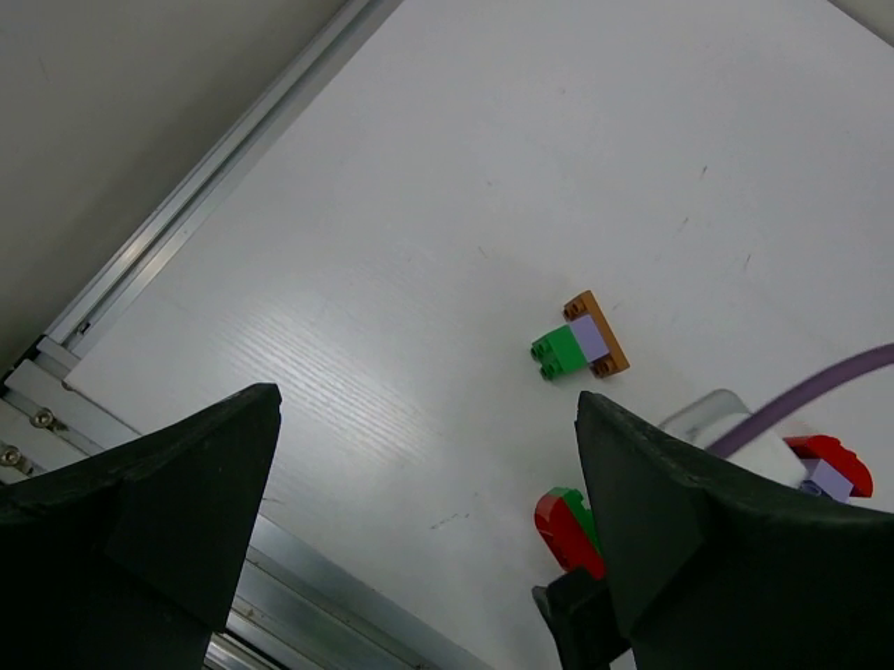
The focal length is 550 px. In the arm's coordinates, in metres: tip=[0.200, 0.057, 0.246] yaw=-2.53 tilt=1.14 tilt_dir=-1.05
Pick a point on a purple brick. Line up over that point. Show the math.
Purple brick: at (591, 342)
Spot straight below the gripper: (372, 447)
Error right in the image ≈ 0.149 m
Error up in the image ≈ 0.074 m
Image right, in the arm's axes = (cos(yaw), sin(yaw)) = (cos(-2.53), sin(-2.53)) = (-0.819, -0.574)
Image up, in the arm's axes = (-sin(yaw), cos(yaw)) = (0.574, -0.819)
Move = error right · image right + error up · image up = 0.149 · (-0.819, -0.574) + 0.074 · (0.574, -0.819) = (-0.080, -0.146) m
Goal = tip + move = (0.200, 0.057) + (-0.080, -0.146) = (0.120, -0.089) m
Distance to move = √((-0.080)² + (-0.146)²) = 0.166 m
Lined up before moving (within 0.02 m)? 0.166 ≥ 0.02, so no
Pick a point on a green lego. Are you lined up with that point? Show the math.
Green lego: at (556, 352)
Spot straight below the gripper: (372, 447)
Error right in the image ≈ 0.123 m
Error up in the image ≈ 0.066 m
Image right, in the arm's axes = (cos(yaw), sin(yaw)) = (cos(-2.53), sin(-2.53)) = (-0.819, -0.574)
Image up, in the arm's axes = (-sin(yaw), cos(yaw)) = (0.574, -0.819)
Move = error right · image right + error up · image up = 0.123 · (-0.819, -0.574) + 0.066 · (0.574, -0.819) = (-0.063, -0.125) m
Goal = tip + move = (0.200, 0.057) + (-0.063, -0.125) = (0.137, -0.068) m
Distance to move = √((-0.063)² + (-0.125)²) = 0.140 m
Lined up (within 0.02 m)? 0.140 ≥ 0.02, so no
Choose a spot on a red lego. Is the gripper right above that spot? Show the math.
Red lego: at (824, 447)
Spot straight below the gripper: (372, 447)
Error right in the image ≈ 0.333 m
Error up in the image ≈ 0.005 m
Image right, in the arm's axes = (cos(yaw), sin(yaw)) = (cos(-2.53), sin(-2.53)) = (-0.819, -0.574)
Image up, in the arm's axes = (-sin(yaw), cos(yaw)) = (0.574, -0.819)
Move = error right · image right + error up · image up = 0.333 · (-0.819, -0.574) + 0.005 · (0.574, -0.819) = (-0.270, -0.195) m
Goal = tip + move = (0.200, 0.057) + (-0.270, -0.195) = (-0.070, -0.138) m
Distance to move = √((-0.270)² + (-0.195)²) = 0.333 m
Lined up (within 0.02 m)? 0.333 ≥ 0.02, so no
